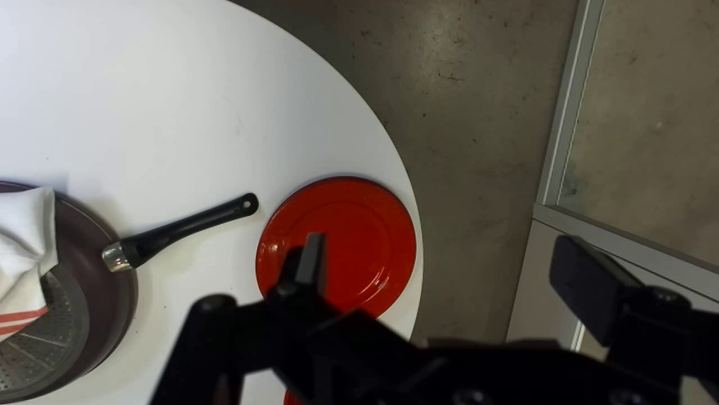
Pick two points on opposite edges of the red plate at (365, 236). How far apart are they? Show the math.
True span ≈ 21.6 cm
Edges: (264, 227), (415, 256)
Span in pixels = √((415 − 264)² + (256 − 227)²) = 154 px
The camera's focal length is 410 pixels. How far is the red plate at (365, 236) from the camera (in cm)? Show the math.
Distance = focal length × true span ÷ span in pixels = 410 × 21.6 ÷ 154 = 57.5 cm
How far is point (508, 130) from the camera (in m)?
1.451
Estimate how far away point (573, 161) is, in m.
1.732
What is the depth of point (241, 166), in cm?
58.7
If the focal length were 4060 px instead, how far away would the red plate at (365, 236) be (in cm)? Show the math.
Distance = focal length × true span ÷ span in pixels = 4060 × 21.6 ÷ 154 = 569.5 cm
